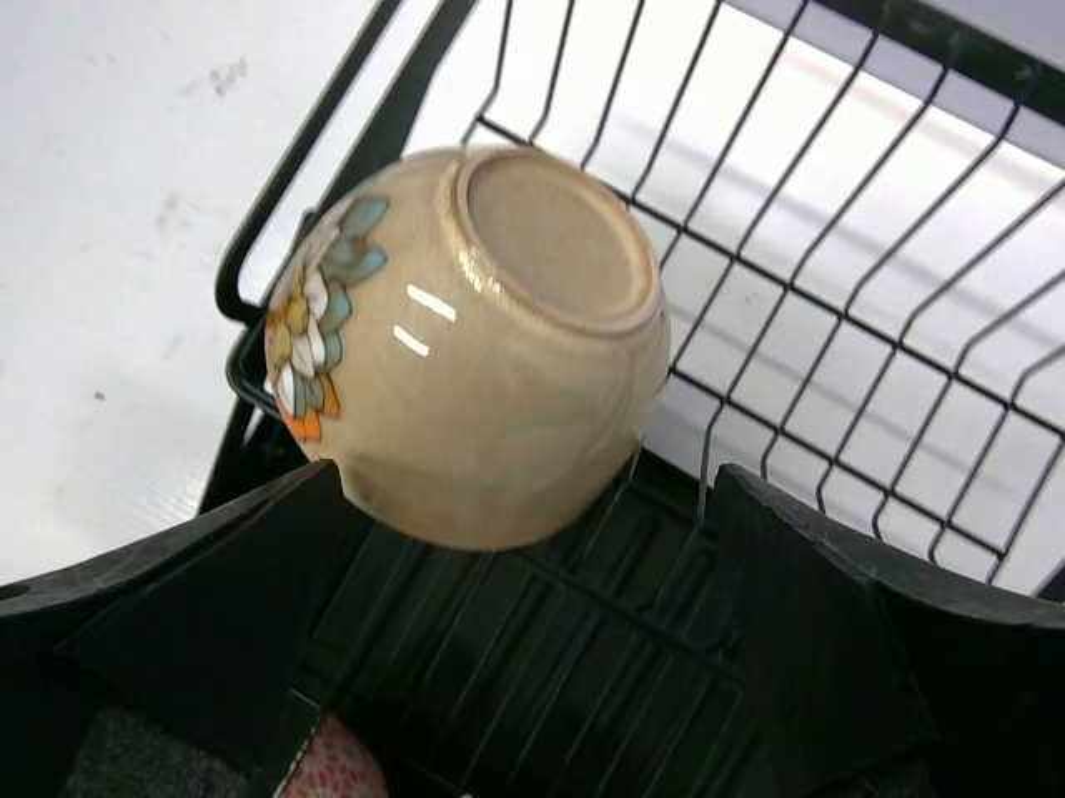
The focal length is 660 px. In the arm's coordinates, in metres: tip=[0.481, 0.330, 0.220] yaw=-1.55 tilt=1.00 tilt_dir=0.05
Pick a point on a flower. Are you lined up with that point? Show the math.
Flower: pixel (313, 341)
Spot straight below the gripper: (526, 476)
Gap right in the image ≈ -0.049 m
Gap up in the image ≈ 0.031 m
Image right, in the arm's axes = (cos(yaw), sin(yaw)) = (cos(-1.55), sin(-1.55)) = (0.021, -1.000)
Image up, in the arm's axes = (-sin(yaw), cos(yaw)) = (1.000, 0.021)
Move = gap right × image right + gap up × image up = -0.049 × (0.021, -1.000) + 0.031 × (1.000, 0.021) = (0.030, 0.050) m
New position = tip + move = (0.481, 0.330) + (0.030, 0.050) = (0.511, 0.380) m
Distance to move = √(0.030² + 0.050²) = 0.058 m
Lined up (within 0.02 m)? 0.058 ≥ 0.02, so no
